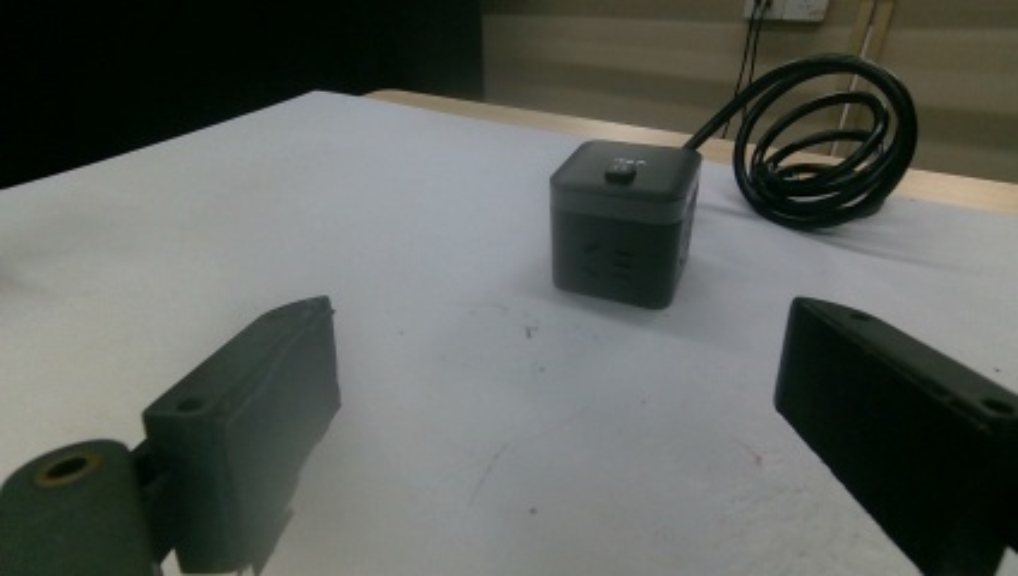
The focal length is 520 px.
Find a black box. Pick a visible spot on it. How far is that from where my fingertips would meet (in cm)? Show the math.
Where the fingertips would meet: pixel (549, 318), depth ≈ 11.2 cm
Black box: pixel (623, 186), depth ≈ 22.0 cm
Forward = object depth - fingertip depth = 22.0 - 11.2 = 10.8 cm
Right of the fingertips ≈ 4.0 cm
Down from the fingertips ≈ -4.9 cm
Distance = sqrt(forward^2 + right^2 + down^2) = sqrt(10.8^2 + 4.0^2 + (-4.9)^2) = 12.5 cm
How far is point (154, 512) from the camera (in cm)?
5.8
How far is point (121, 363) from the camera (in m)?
0.238
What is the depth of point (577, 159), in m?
0.245
